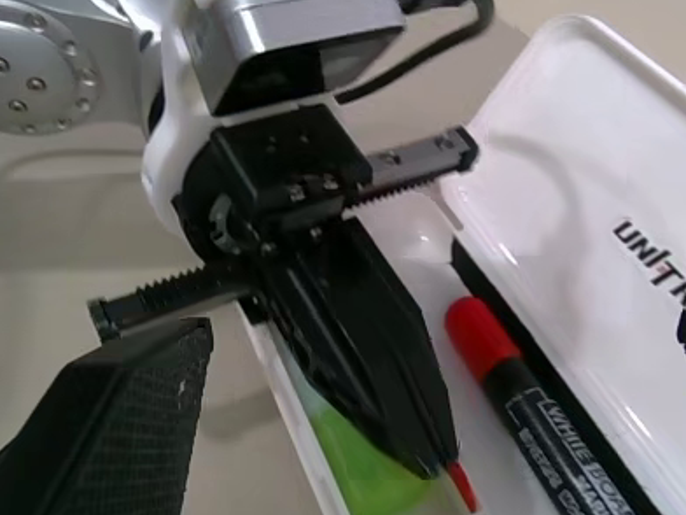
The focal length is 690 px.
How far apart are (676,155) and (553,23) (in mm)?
70

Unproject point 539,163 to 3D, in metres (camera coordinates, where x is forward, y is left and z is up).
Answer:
(0.248, -0.072, 0.034)

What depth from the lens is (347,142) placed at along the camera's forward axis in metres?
0.178

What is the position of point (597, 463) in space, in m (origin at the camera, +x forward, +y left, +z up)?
(0.198, -0.076, -0.061)

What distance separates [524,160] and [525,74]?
3.3cm

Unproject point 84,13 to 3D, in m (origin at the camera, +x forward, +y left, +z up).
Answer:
(0.212, 0.076, 0.072)

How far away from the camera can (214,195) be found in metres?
0.183

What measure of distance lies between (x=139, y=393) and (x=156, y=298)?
11.1 centimetres

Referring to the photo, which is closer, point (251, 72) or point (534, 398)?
point (251, 72)

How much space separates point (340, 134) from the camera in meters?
0.179

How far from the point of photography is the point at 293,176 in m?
0.168

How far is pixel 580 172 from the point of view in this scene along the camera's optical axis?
236 mm

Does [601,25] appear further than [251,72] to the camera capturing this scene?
Yes

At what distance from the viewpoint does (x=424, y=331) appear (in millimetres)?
178

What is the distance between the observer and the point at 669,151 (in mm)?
213

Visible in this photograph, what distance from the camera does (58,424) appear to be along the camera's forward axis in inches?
2.71

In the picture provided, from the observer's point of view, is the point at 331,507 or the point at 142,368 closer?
the point at 142,368

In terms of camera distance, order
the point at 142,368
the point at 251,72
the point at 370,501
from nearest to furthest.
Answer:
1. the point at 142,368
2. the point at 251,72
3. the point at 370,501

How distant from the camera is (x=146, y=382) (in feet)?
0.263

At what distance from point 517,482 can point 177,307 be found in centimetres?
11.8

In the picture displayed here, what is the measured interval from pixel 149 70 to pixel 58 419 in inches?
6.69

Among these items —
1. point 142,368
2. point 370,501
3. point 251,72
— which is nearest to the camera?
point 142,368
